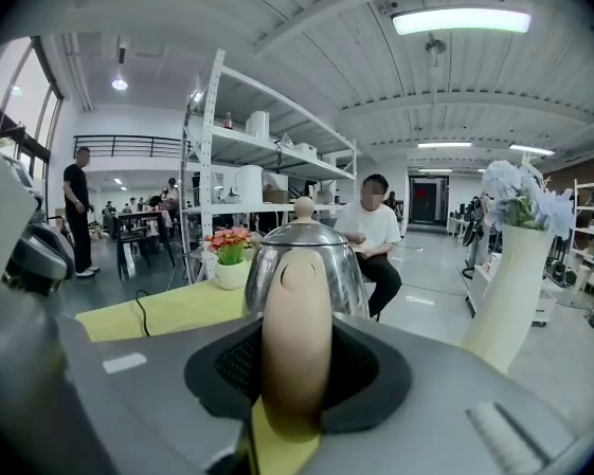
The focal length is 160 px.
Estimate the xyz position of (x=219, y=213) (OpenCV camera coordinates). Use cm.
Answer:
(-40.7, -12.7, 79.5)

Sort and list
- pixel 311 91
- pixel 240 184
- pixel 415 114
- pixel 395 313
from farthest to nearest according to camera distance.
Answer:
pixel 415 114
pixel 311 91
pixel 395 313
pixel 240 184

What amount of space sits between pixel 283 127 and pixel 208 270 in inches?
61.11

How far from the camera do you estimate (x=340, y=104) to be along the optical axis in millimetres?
2319

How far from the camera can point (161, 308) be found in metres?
0.339

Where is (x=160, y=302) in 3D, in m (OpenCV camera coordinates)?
(-0.394, 0.187, 0.366)

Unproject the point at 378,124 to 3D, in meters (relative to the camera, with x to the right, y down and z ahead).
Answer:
(1.789, -2.506, 2.850)

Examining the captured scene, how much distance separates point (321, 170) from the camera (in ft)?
5.509

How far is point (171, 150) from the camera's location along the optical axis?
178.51 inches

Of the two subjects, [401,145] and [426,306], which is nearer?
[426,306]

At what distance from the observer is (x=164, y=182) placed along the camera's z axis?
461.9 centimetres

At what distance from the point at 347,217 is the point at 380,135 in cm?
356.2

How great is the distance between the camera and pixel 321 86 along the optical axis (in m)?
1.869

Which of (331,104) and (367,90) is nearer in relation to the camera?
(367,90)

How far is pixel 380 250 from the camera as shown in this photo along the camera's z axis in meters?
1.243

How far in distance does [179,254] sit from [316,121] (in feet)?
9.076

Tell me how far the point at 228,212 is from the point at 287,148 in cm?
64.7

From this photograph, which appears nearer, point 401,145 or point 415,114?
point 415,114

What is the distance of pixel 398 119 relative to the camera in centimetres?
249.3

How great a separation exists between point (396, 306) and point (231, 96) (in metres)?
2.503

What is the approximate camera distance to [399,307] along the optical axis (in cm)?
151.2

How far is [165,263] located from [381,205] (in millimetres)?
2766

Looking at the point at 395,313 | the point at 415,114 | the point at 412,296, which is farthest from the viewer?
the point at 415,114
